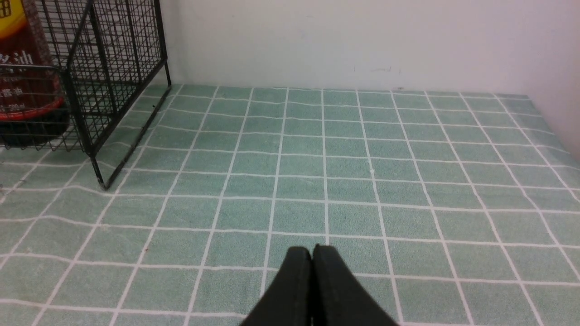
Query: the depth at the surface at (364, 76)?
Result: 22.8 inches.
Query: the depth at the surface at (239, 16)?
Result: 20.7 inches.
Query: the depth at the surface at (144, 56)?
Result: 20.4 inches.
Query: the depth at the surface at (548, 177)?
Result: 17.1 inches.
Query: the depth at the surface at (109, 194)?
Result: 14.8 inches.
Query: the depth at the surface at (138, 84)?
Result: 18.9 inches.
